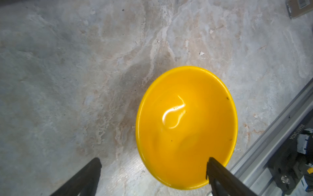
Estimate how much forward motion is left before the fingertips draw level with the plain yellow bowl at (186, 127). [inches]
2.1 in
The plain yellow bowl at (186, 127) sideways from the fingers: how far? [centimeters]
Right: 4.4 cm
